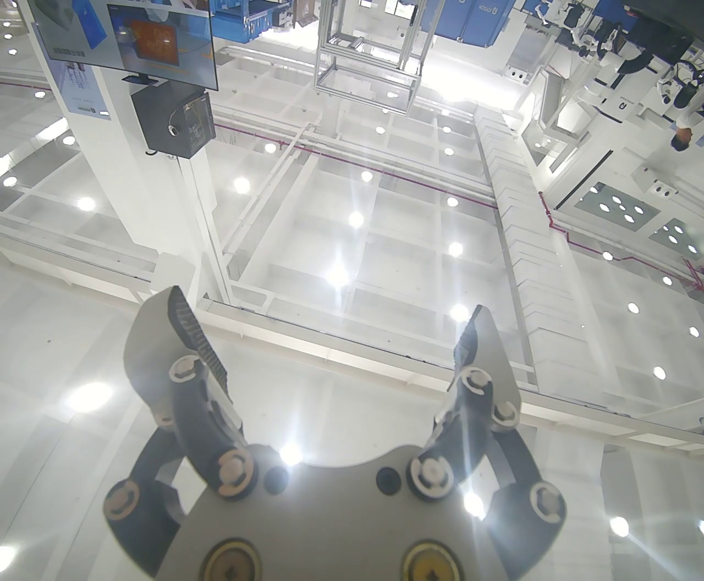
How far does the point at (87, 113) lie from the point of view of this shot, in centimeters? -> 118.7 cm
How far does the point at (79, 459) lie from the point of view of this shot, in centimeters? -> 220.9 cm
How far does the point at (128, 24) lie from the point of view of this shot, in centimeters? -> 88.5 cm
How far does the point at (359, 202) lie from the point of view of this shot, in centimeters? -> 428.7 cm
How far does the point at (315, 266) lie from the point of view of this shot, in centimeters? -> 359.6 cm
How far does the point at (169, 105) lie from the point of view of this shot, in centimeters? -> 116.9 cm
